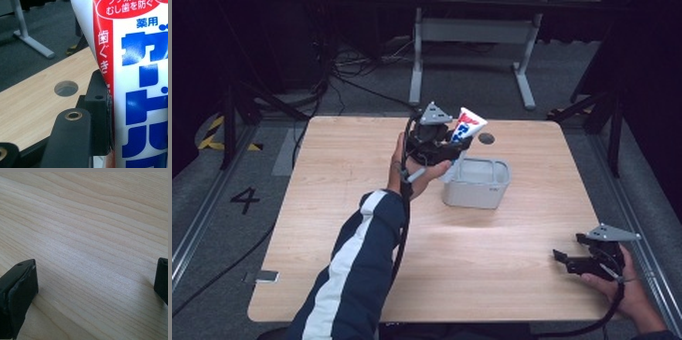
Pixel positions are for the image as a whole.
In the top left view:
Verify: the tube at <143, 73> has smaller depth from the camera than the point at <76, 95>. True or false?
true

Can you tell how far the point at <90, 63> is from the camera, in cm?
around 50.9 centimeters

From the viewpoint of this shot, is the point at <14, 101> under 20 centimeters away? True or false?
false

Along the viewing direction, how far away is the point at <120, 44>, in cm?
around 7.9 centimeters

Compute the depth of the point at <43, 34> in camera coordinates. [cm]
around 188.1 centimeters

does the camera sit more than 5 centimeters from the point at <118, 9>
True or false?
true

